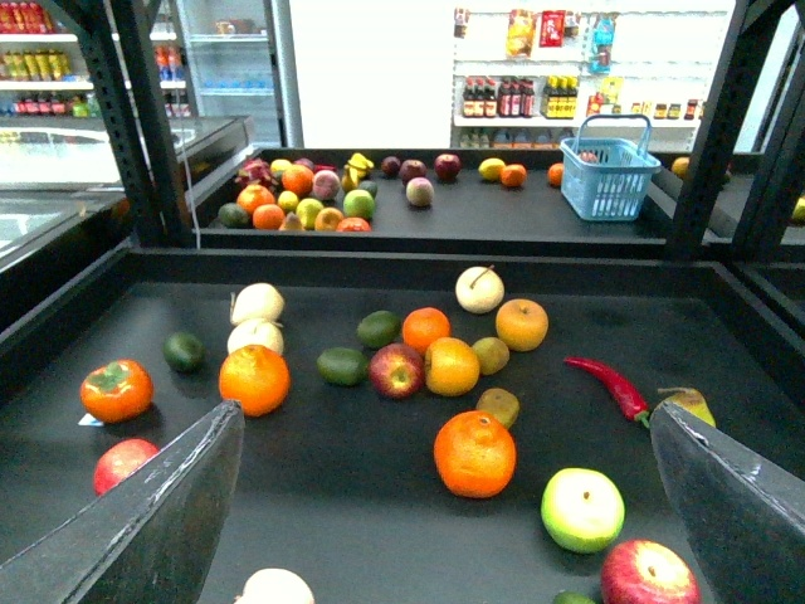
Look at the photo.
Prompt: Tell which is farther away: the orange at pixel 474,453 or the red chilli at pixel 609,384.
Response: red chilli

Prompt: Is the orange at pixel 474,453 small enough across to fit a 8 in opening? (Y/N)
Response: Y

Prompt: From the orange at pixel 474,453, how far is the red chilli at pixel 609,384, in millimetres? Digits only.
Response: 302

